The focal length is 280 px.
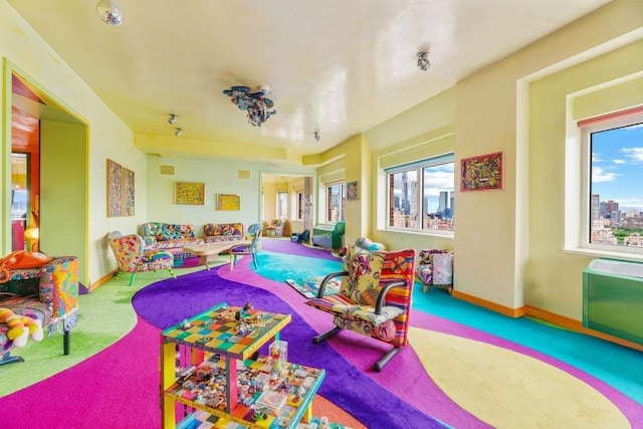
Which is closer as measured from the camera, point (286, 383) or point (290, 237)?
point (286, 383)

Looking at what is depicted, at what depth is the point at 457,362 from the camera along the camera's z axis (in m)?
2.12

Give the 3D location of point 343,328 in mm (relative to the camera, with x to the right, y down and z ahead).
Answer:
(186, 976, 2381)

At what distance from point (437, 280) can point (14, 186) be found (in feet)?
24.7

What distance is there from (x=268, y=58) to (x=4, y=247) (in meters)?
2.83

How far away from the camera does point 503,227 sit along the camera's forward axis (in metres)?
3.06

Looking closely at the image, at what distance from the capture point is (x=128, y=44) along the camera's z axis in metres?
2.66

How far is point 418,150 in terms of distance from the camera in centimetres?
493

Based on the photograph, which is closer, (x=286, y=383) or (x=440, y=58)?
(x=286, y=383)

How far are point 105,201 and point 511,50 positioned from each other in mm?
5610

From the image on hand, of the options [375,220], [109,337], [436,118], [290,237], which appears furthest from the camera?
[290,237]

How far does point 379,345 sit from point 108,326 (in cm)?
261

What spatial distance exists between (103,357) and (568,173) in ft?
14.7

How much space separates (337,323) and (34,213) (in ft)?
15.0

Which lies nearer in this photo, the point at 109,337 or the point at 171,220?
the point at 109,337

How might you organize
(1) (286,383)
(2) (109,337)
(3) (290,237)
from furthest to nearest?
(3) (290,237) → (2) (109,337) → (1) (286,383)

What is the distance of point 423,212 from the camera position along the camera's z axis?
16.9 ft

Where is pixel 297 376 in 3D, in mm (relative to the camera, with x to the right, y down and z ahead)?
(-124, 848, 1452)

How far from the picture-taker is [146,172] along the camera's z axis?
22.1 feet

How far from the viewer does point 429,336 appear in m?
2.56

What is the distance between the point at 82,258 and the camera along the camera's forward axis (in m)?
3.60

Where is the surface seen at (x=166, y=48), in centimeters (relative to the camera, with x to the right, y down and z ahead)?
(-154, -164, 275)

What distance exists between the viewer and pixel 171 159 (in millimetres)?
6930
